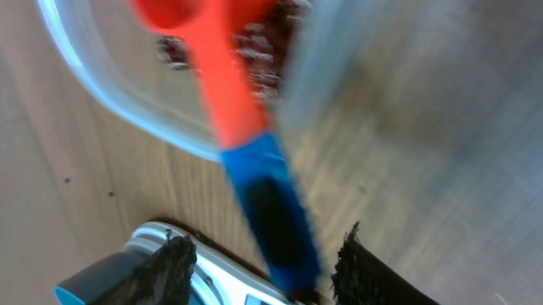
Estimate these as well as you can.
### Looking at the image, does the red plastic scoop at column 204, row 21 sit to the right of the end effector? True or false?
false

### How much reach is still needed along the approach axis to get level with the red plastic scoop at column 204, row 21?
0.8 inches more.

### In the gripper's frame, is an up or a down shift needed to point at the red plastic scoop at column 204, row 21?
It's up.

